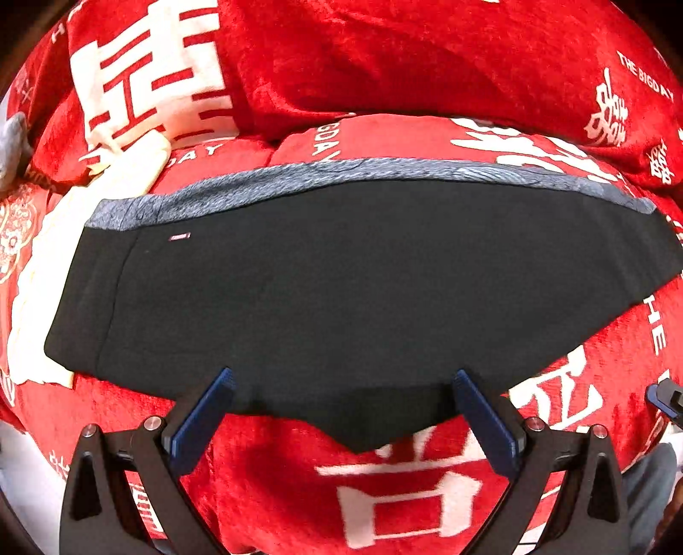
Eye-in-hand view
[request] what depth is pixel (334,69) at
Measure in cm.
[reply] 26.3 cm
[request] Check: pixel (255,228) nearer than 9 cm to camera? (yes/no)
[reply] No
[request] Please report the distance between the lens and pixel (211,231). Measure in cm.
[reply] 19.3 cm
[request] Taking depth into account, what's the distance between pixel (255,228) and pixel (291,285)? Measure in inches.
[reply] 2.5 in
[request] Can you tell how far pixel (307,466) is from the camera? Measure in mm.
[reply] 129 mm
